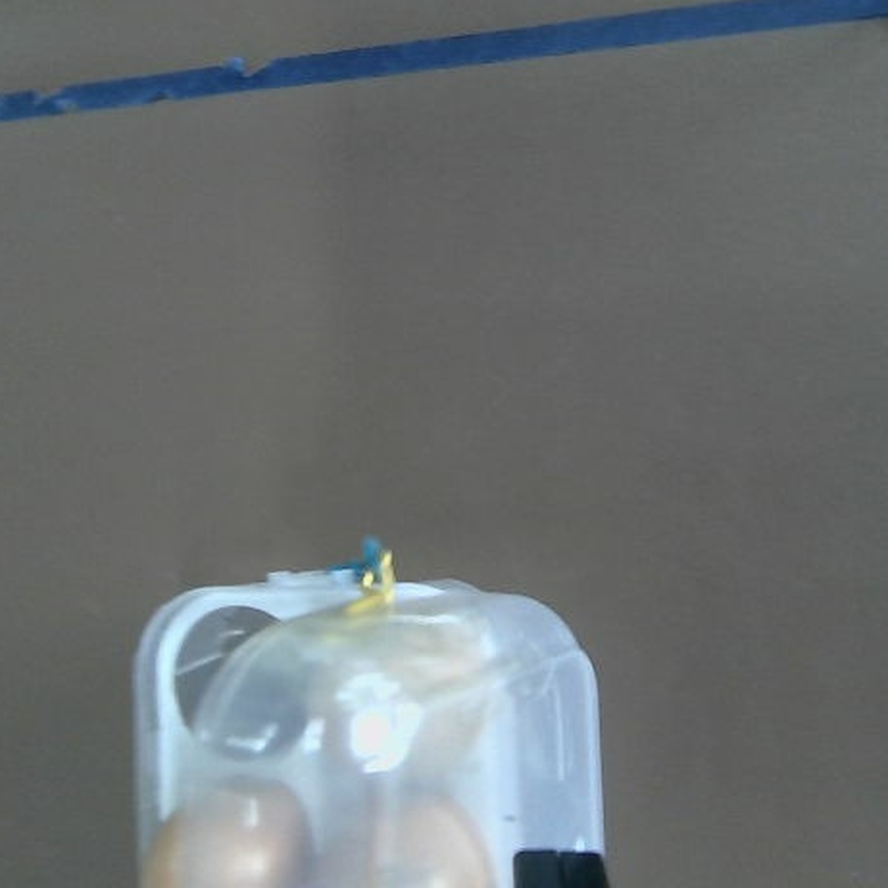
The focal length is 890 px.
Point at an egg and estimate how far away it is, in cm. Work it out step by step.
Pixel: (239, 838)
Opposite edges: (156, 835), (308, 835)
Span in the image = 308 − 156 = 152 px
Actual span ≈ 3.9 cm
Depth = focal length × actual span ÷ span in the image = 890 × 3.9 ÷ 152 = 22.8 cm
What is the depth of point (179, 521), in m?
0.293
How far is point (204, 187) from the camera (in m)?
0.299
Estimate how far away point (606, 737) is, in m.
0.255
